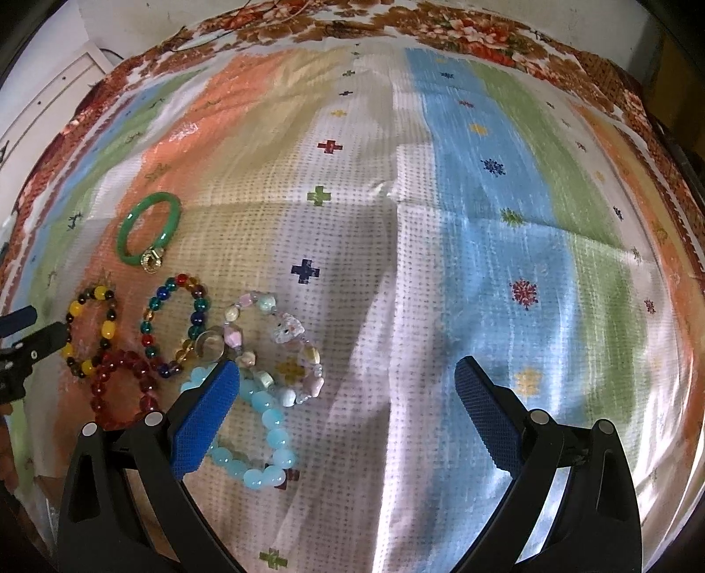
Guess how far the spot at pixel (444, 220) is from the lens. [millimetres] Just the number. 172
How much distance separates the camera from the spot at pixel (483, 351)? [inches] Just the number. 5.5
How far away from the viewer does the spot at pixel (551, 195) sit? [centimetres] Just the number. 18.8
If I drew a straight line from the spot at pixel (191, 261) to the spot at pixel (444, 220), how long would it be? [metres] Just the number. 0.179
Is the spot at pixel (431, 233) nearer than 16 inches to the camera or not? yep
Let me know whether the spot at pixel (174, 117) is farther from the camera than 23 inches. nope
